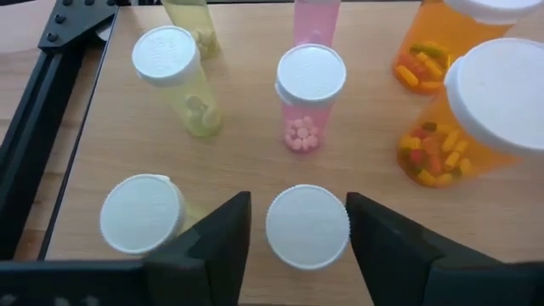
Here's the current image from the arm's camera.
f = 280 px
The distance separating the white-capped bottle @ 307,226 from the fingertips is 0.023 m.
